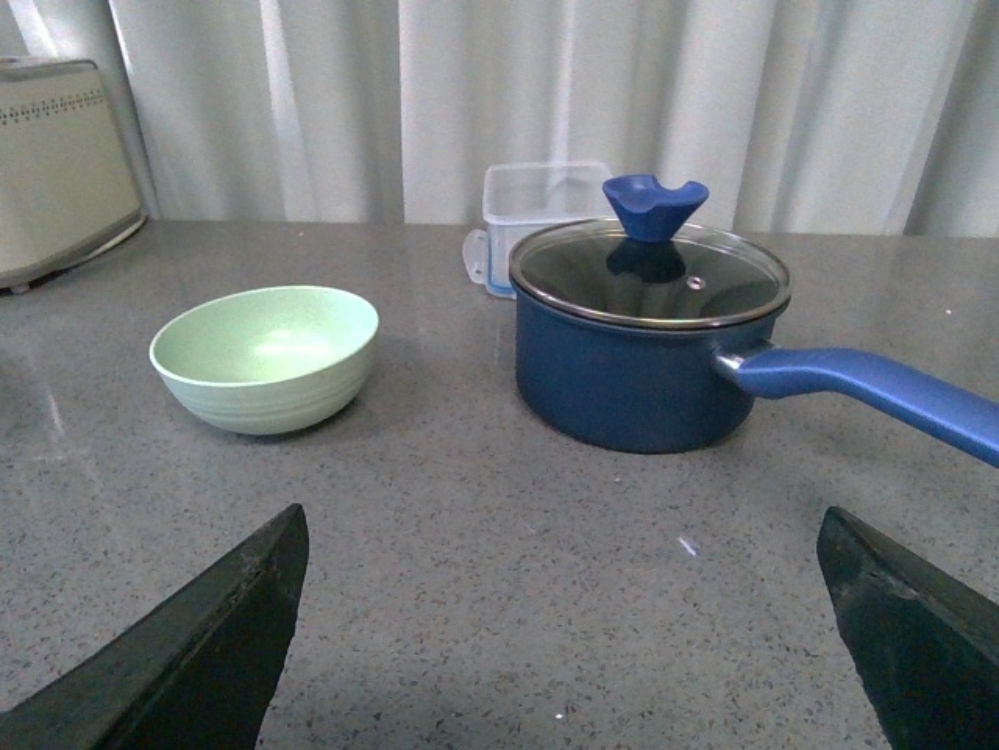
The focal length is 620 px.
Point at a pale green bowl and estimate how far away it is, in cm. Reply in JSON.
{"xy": [272, 360], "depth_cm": 43.1}
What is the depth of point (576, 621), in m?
0.264
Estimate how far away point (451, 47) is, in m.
0.652
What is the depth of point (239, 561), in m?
0.083
